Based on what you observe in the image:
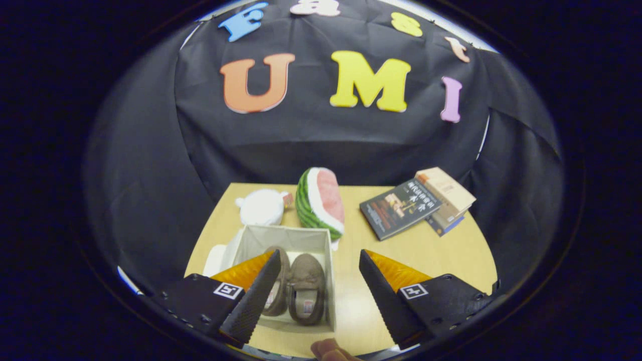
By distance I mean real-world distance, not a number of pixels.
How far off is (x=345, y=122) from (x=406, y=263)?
2.133 feet

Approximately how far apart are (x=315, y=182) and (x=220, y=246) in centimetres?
39.6

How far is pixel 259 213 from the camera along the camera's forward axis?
42.2 cm

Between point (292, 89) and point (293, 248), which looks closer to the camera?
point (293, 248)

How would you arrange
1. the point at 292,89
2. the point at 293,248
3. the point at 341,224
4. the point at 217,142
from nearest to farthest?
the point at 293,248, the point at 341,224, the point at 292,89, the point at 217,142

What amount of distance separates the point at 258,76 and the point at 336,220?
2.297 feet

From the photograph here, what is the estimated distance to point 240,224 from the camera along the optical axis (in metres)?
0.493

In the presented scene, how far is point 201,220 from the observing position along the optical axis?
733 millimetres

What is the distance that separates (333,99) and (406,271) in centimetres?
67.5

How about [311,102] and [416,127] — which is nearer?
[311,102]

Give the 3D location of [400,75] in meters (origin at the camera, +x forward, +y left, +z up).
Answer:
(0.507, -0.342, 0.560)

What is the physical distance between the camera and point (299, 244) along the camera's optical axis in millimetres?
360

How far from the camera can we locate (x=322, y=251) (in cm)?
38.2

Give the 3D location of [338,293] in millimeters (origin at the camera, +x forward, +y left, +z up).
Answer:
(318, -34, -323)

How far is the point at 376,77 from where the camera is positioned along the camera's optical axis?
518 mm

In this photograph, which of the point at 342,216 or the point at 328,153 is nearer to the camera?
the point at 342,216

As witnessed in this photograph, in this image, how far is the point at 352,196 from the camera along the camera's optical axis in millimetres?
679

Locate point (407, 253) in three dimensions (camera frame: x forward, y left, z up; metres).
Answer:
(0.427, -0.265, -0.260)

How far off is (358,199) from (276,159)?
16.50 inches

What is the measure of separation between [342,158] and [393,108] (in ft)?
1.203

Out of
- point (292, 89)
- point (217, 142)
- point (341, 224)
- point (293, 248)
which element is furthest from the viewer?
point (217, 142)

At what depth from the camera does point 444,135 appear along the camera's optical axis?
0.688 meters

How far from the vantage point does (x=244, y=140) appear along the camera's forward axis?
637mm
